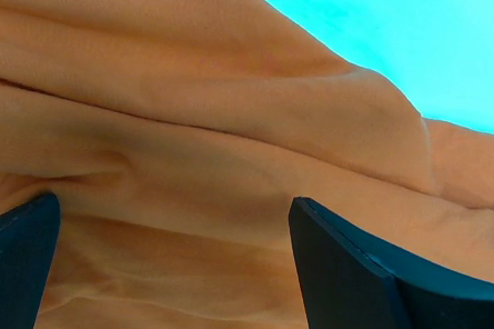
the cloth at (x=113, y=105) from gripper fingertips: 3.9 cm
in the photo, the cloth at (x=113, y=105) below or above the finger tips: above
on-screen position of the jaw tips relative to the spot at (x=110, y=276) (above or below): above
